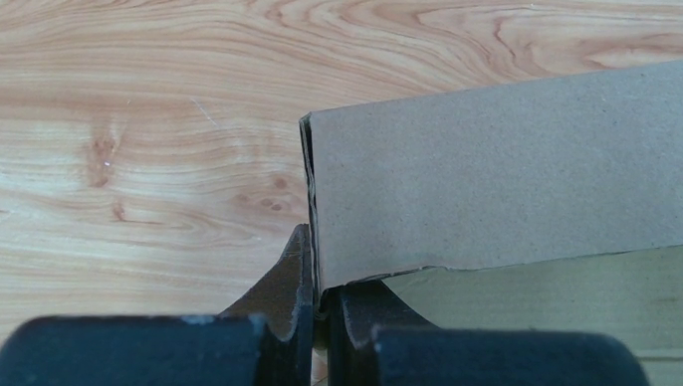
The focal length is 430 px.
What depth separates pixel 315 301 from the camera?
9.0cm

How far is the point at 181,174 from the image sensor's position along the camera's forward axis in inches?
7.95

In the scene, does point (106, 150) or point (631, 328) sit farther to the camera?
point (106, 150)

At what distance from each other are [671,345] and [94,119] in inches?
10.75

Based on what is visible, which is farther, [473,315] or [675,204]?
[473,315]

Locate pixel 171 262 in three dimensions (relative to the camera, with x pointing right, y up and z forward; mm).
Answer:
(-77, -31, 192)

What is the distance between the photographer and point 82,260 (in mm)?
194

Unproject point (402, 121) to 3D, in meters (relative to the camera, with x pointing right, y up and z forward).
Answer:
(0.015, 0.017, 0.103)

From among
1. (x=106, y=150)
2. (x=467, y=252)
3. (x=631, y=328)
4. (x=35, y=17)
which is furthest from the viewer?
(x=35, y=17)

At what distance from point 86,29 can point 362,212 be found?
0.706ft

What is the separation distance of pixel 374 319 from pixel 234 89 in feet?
0.543

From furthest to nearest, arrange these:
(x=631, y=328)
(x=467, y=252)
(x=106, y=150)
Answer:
(x=106, y=150)
(x=631, y=328)
(x=467, y=252)

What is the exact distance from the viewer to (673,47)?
0.673 ft

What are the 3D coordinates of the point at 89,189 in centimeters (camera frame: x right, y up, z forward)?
(-12.2, 0.2, 20.3)

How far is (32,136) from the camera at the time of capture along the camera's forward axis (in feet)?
0.694

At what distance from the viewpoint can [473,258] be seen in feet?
0.297

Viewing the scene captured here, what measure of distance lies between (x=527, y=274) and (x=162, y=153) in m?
0.173

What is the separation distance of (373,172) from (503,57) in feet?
0.469

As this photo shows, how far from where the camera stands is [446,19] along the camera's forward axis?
21.5 cm

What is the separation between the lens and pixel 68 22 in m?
0.228

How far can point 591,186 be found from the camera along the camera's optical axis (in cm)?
9.4

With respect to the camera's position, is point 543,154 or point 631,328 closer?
point 543,154

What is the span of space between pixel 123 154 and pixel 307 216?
3.80 inches
